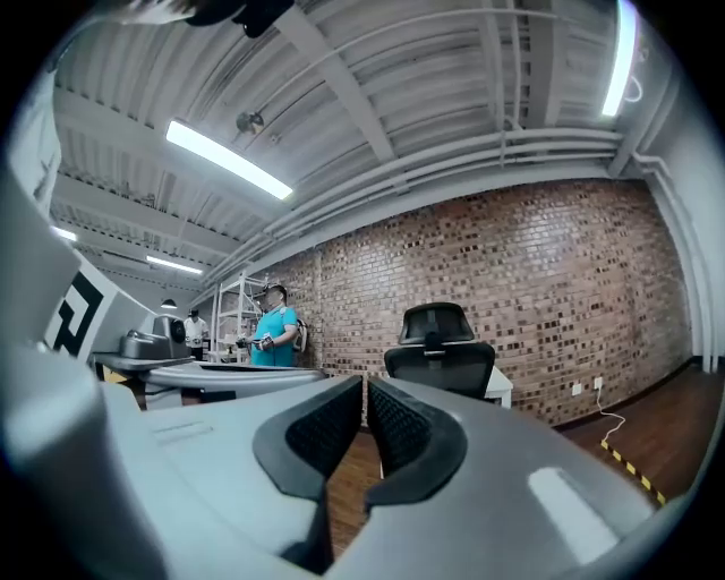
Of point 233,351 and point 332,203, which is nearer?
point 332,203

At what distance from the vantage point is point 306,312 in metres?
2.19

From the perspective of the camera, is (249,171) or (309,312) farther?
(309,312)

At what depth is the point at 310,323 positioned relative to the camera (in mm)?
2117

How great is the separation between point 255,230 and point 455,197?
315.9 centimetres

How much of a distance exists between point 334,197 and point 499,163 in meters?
1.88

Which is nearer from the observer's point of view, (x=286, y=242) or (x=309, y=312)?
(x=309, y=312)

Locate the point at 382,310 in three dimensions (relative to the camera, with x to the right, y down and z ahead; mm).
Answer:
(193, 224, 1707)

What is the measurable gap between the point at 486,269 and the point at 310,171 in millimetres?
2172

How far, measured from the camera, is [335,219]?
2.28 metres

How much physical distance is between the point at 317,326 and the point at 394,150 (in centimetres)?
226.2

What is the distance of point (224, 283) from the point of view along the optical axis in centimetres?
379.1

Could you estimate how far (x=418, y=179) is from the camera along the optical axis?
5.071 feet

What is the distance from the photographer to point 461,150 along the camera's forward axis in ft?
4.47

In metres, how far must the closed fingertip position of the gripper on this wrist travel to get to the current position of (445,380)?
0.76

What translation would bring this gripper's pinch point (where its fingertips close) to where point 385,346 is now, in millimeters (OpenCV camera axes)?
(227, 508, 1511)

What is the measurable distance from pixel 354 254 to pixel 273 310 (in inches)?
44.02

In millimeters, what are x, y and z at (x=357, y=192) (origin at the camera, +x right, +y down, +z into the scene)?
(-62, -1038, 1691)

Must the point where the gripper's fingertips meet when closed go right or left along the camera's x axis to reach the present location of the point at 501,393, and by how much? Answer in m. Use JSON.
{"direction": "right", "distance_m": 0.721}

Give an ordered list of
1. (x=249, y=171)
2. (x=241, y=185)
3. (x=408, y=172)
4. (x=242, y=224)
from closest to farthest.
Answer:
(x=249, y=171) → (x=408, y=172) → (x=241, y=185) → (x=242, y=224)

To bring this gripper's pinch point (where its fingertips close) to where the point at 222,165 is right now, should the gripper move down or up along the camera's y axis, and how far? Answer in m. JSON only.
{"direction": "up", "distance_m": 1.057}

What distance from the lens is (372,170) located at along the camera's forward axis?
1.47m

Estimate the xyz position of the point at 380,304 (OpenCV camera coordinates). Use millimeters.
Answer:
(172, 158, 1732)

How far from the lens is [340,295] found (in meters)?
1.99

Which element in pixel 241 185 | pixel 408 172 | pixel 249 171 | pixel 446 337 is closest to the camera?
pixel 446 337

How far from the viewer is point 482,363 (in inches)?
24.30

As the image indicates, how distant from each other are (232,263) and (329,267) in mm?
2406
